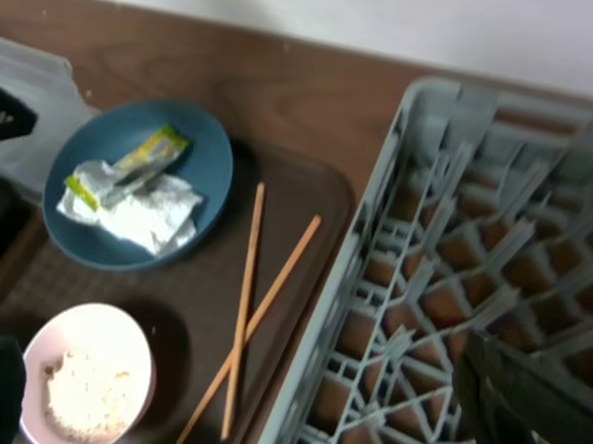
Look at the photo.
The rice: does the gripper go up or down in its camera picture to point straight at it? Tell me briefly.
In the picture, down.
How far is the small light blue bowl @ (x=118, y=130) in front of your fingers, counting only the direction they point? Tell me briefly.
I'd say 420 millimetres.
What's the remaining forward stroke to the rice? Tell me briefly.
Roughly 211 millimetres.
What is the lateral distance, with direction, from the gripper tips to the rice? Tell me briefly.
128 millimetres left to line up with the rice.
how far is the small light blue bowl @ (x=118, y=130) off the gripper centerline, left or right? Tell me briefly.
133 millimetres left.
